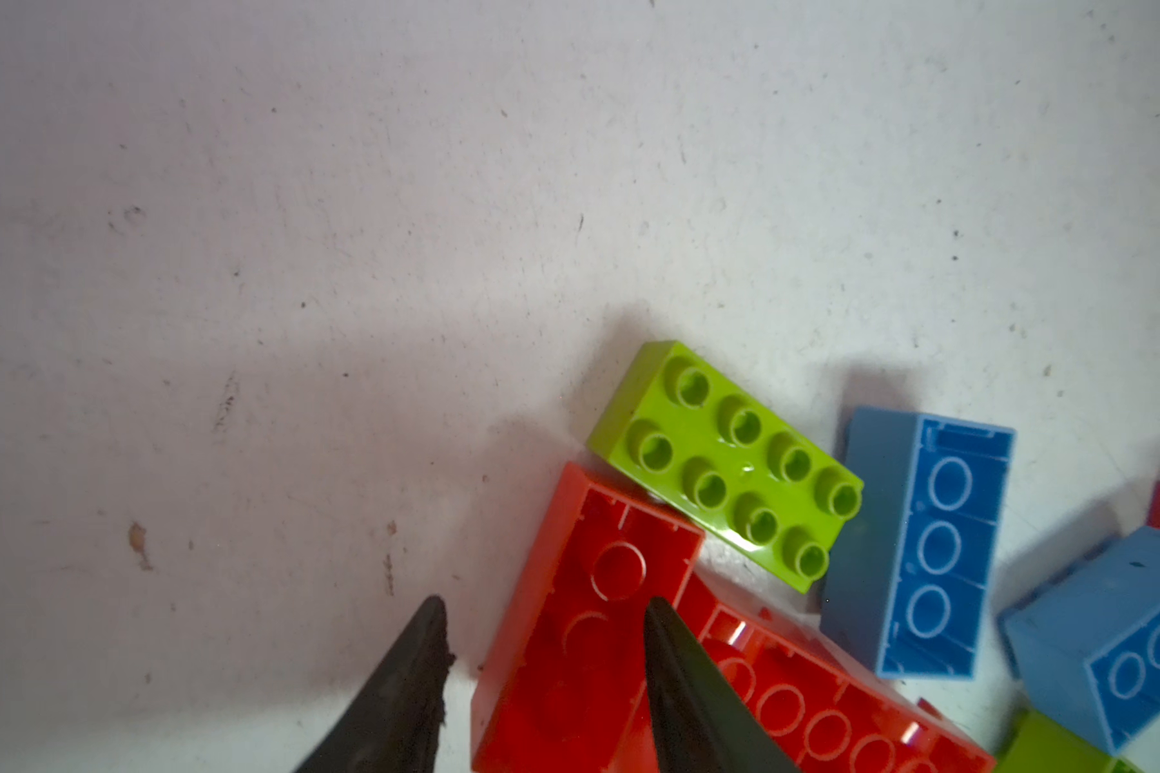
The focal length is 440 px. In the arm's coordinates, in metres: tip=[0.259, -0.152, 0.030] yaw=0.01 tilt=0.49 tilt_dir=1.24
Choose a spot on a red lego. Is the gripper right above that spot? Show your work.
Red lego: pixel (560, 685)
Spot straight below the gripper: (537, 617)
Offset right in the image ≈ 0.005 m
Offset up in the image ≈ -0.014 m
Image right, in the arm's axes = (cos(yaw), sin(yaw)) = (cos(0.01), sin(0.01)) = (1.000, 0.010)
Image up, in the arm's axes = (-sin(yaw), cos(yaw)) = (-0.010, 1.000)
Move = offset right * image right + offset up * image up = 0.005 * (1.000, 0.010) + (-0.014) * (-0.010, 1.000) = (0.005, -0.014) m
Goal = tip + move = (0.259, -0.152) + (0.005, -0.014) = (0.264, -0.166) m
Distance to move = sqrt(0.005^2 + (-0.014)^2) = 0.015 m
Lined up (within 0.02 m)? 0.015 < 0.02, so yes
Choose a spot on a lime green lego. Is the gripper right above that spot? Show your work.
Lime green lego: pixel (685, 433)
Spot straight below the gripper: (537, 617)
Offset right in the image ≈ 0.034 m
Offset up in the image ≈ 0.039 m
Image right, in the arm's axes = (cos(yaw), sin(yaw)) = (cos(0.01), sin(0.01)) = (1.000, 0.010)
Image up, in the arm's axes = (-sin(yaw), cos(yaw)) = (-0.010, 1.000)
Move = offset right * image right + offset up * image up = 0.034 * (1.000, 0.010) + 0.039 * (-0.010, 1.000) = (0.034, 0.039) m
Goal = tip + move = (0.259, -0.152) + (0.034, 0.039) = (0.293, -0.113) m
Distance to move = sqrt(0.034^2 + 0.039^2) = 0.052 m
Lined up (within 0.02 m)? 0.052 >= 0.02, so no
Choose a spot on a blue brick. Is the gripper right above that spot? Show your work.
Blue brick: pixel (912, 551)
Spot straight below the gripper: (537, 617)
Offset right in the image ≈ 0.099 m
Offset up in the image ≈ 0.008 m
Image right, in the arm's axes = (cos(yaw), sin(yaw)) = (cos(0.01), sin(0.01)) = (1.000, 0.010)
Image up, in the arm's axes = (-sin(yaw), cos(yaw)) = (-0.010, 1.000)
Move = offset right * image right + offset up * image up = 0.099 * (1.000, 0.010) + 0.008 * (-0.010, 1.000) = (0.099, 0.009) m
Goal = tip + move = (0.259, -0.152) + (0.099, 0.009) = (0.358, -0.143) m
Distance to move = sqrt(0.099^2 + 0.009^2) = 0.099 m
Lined up (within 0.02 m)? 0.099 >= 0.02, so no
